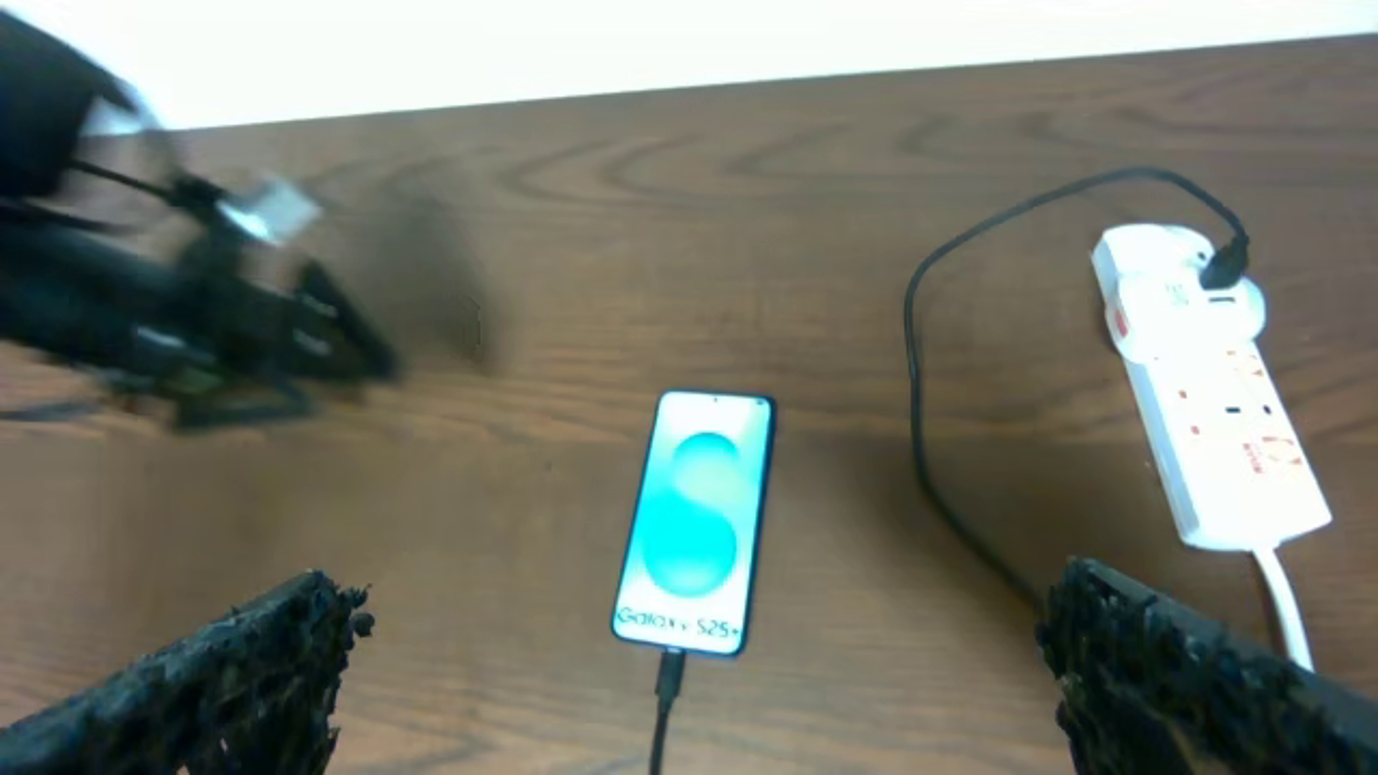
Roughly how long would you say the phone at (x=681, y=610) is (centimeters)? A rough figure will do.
16 cm.
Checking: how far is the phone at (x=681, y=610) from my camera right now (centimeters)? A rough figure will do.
39 cm.
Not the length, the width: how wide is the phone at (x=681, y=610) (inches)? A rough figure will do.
3 in.
